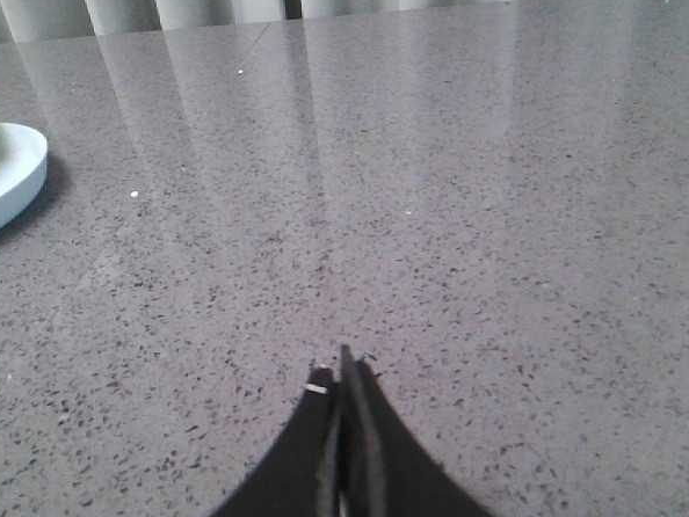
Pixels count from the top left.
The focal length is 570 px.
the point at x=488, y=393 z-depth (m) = 0.184
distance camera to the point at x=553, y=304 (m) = 0.217
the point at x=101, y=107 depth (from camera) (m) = 0.466
